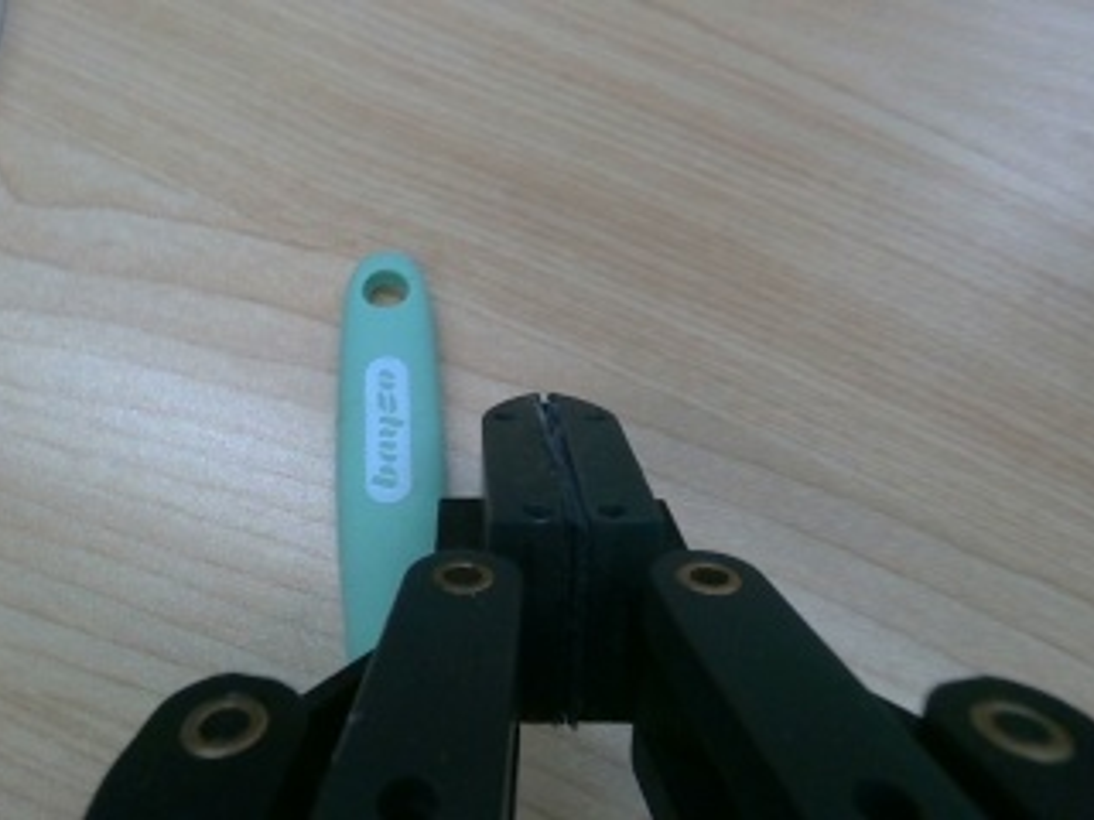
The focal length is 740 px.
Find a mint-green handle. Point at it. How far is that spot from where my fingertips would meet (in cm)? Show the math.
Where the fingertips would meet: at (539, 466), depth ≈ 11.2 cm
Mint-green handle: at (388, 445), depth ≈ 11.6 cm
Forward = object depth - fingertip depth = 11.6 - 11.2 = 0.4 cm
Right of the fingertips ≈ -2.3 cm
Down from the fingertips ≈ -0.3 cm
Distance = √(forward² + right² + down²) = √(0.4² + (-2.3)² + (-0.3)²) = 2.4 cm
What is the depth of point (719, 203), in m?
0.14
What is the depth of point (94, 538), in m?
0.12
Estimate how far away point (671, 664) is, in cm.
6.6
